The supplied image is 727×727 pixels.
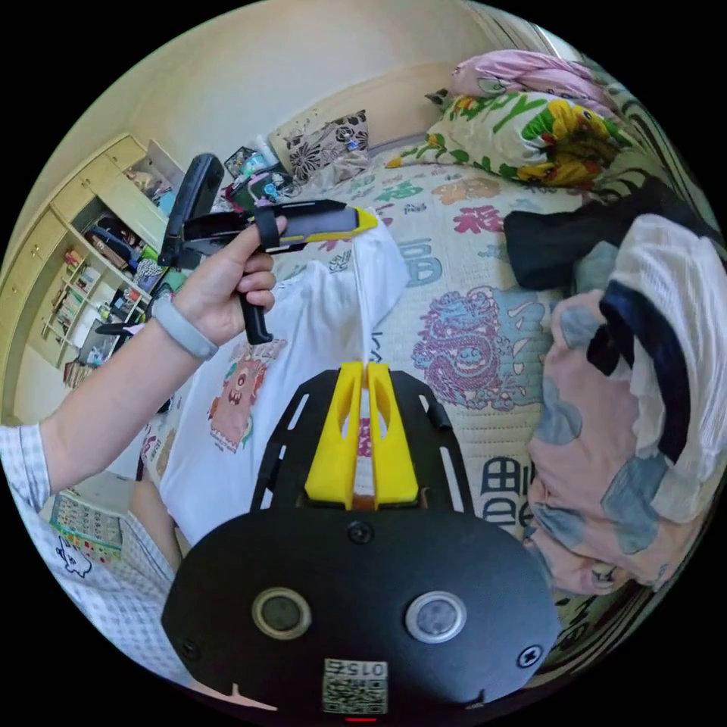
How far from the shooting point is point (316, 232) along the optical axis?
0.542ft

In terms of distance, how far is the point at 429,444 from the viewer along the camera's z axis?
0.07 m

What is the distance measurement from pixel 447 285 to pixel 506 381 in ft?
0.47

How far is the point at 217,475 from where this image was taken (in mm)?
282

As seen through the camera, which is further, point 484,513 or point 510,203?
point 510,203

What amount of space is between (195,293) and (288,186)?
1.53 metres

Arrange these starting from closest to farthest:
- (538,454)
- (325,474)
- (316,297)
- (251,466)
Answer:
(325,474) → (538,454) → (251,466) → (316,297)

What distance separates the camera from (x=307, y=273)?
384 mm

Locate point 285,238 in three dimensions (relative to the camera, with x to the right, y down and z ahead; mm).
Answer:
(-68, -114, 159)

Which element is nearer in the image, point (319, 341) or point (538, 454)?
point (538, 454)

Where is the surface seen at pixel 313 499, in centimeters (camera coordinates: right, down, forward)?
(-1.6, 4.0, 5.8)

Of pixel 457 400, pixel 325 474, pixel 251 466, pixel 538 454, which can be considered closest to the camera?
pixel 325 474

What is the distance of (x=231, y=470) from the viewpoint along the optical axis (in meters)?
0.27

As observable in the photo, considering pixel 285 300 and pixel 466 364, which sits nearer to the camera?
pixel 466 364

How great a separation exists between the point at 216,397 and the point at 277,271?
0.36m

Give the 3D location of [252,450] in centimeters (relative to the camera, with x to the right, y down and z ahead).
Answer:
(-15.8, 11.5, 26.6)

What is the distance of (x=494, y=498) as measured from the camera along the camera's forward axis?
142 mm

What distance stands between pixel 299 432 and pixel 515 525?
0.630ft

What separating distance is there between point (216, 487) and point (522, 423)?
433 mm

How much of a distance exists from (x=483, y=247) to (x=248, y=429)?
0.45 m

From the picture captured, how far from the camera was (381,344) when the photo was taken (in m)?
0.25

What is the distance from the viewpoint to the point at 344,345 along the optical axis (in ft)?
0.89

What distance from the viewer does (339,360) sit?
0.27m
